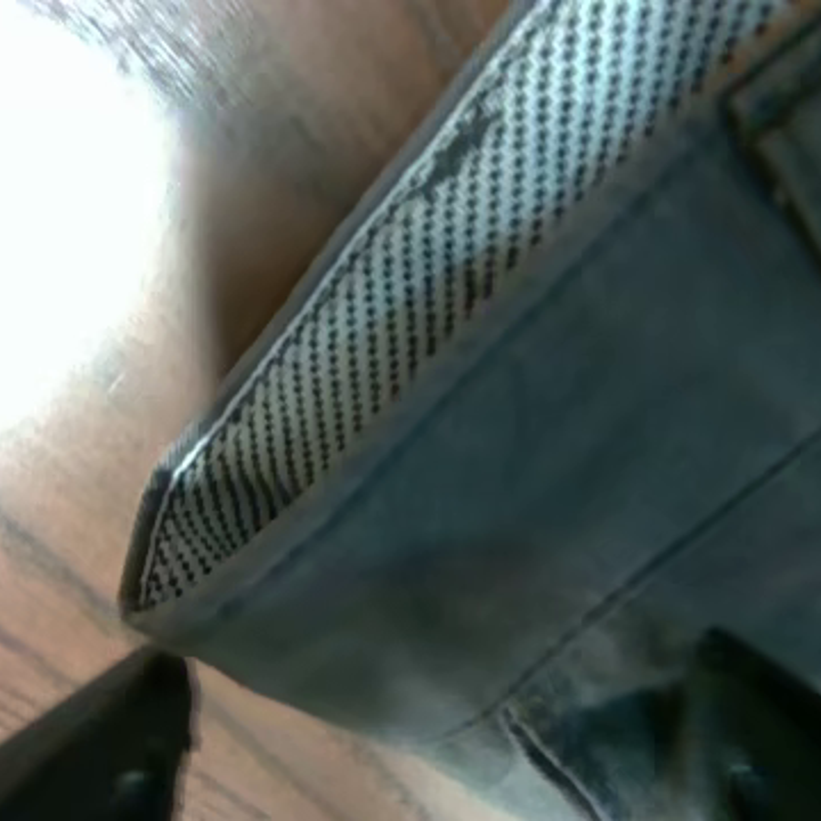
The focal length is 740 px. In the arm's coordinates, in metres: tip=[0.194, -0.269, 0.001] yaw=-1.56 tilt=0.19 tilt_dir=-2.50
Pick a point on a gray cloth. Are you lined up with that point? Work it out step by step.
Gray cloth: at (787, 429)
Going straight down, the gripper lands at: (434, 673)
Gap right in the picture ~ 0.041 m
Gap up in the picture ~ 0.033 m
Picture right, in the arm's axes = (cos(yaw), sin(yaw)) = (cos(-1.56), sin(-1.56)) = (0.011, -1.000)
Picture up, in the arm's axes = (-sin(yaw), cos(yaw)) = (1.000, 0.011)
Move = gap right * picture right + gap up * picture up = 0.041 * (0.011, -1.000) + 0.033 * (1.000, 0.011) = (0.033, -0.041) m
New position = tip + move = (0.194, -0.269) + (0.033, -0.041) = (0.227, -0.310) m
Distance to move = sqrt(0.033**2 + (-0.041)**2) = 0.053 m
Lined up (within 0.02 m)? 0.053 >= 0.02, so no
